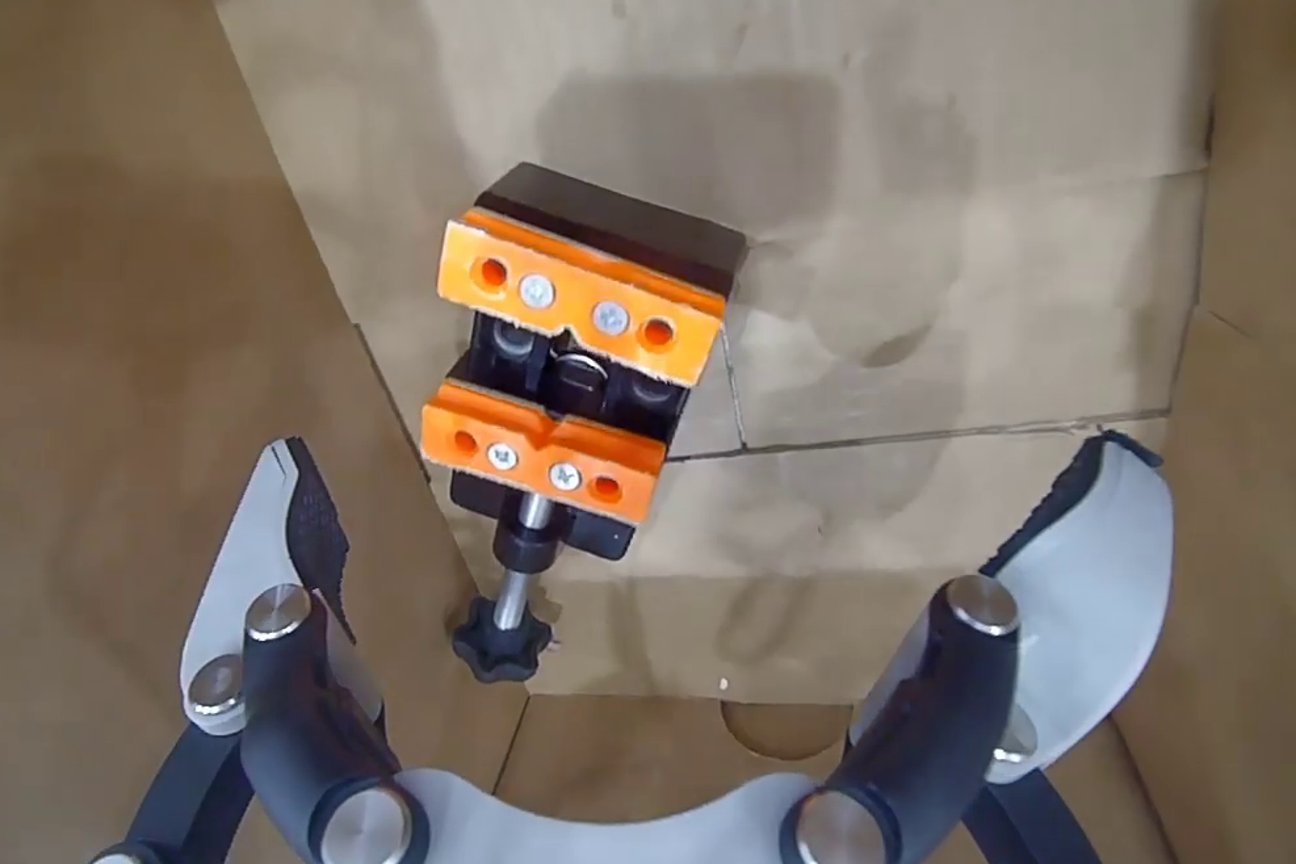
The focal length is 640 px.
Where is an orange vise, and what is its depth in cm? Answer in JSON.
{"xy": [596, 294], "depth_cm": 12.5}
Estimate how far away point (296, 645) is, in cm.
8.0
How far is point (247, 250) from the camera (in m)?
0.157
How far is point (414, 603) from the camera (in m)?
0.205
